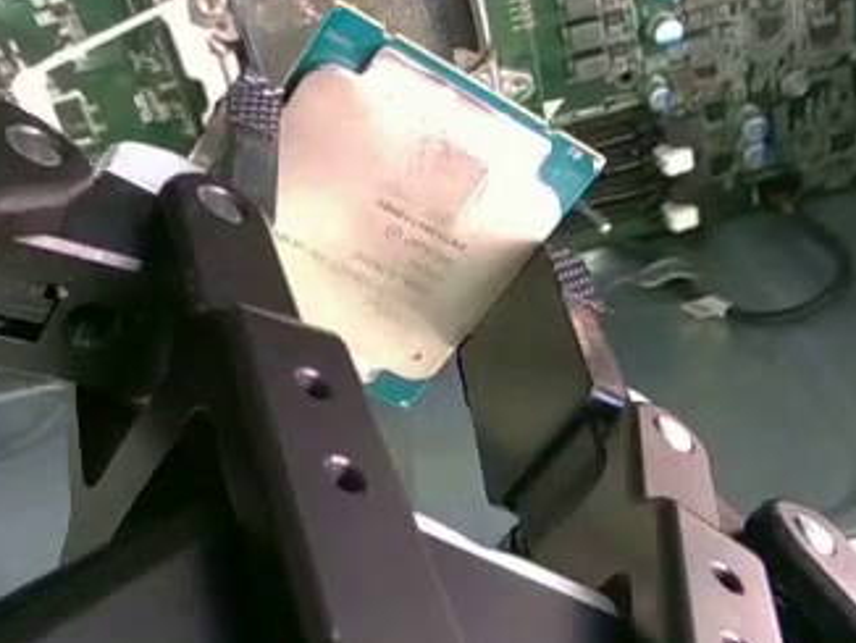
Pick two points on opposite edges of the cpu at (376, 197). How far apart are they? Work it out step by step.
True size ≈ 4.2 cm
Edges: (270, 123), (505, 286)
Size in the image = √((505 - 270)² + (286 - 123)²) = 286 px
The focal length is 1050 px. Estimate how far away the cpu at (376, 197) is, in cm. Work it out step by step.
Depth = focal length · true size / size in the image = 1050 · 4.2 / 286 = 15.4 cm
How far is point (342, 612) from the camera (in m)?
0.066
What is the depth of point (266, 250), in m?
0.107
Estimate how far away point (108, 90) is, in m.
0.322
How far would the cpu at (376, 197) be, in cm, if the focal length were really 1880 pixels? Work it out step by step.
Depth = focal length · true size / size in the image = 1880 · 4.2 / 286 = 27.6 cm
